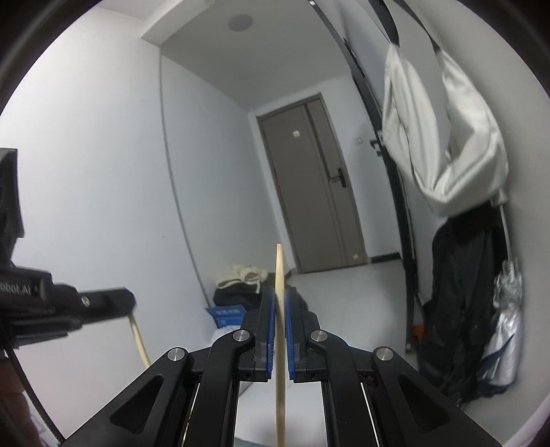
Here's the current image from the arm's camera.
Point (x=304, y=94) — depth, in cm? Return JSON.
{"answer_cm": 203.9}
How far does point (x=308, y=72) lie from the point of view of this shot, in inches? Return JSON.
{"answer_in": 76.1}
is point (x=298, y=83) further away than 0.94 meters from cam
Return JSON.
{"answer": true}
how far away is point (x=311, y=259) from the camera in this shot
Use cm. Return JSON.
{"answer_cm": 251.5}
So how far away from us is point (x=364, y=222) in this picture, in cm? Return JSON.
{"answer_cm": 216.8}
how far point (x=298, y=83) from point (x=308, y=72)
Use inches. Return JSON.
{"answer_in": 8.0}
